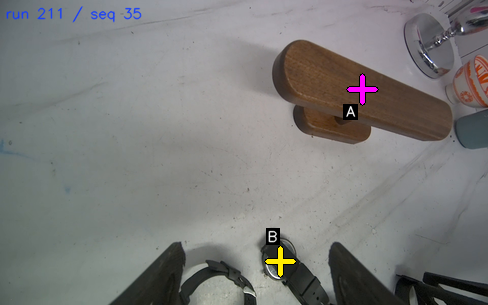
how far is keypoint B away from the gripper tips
100 mm.
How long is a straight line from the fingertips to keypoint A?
164 mm.
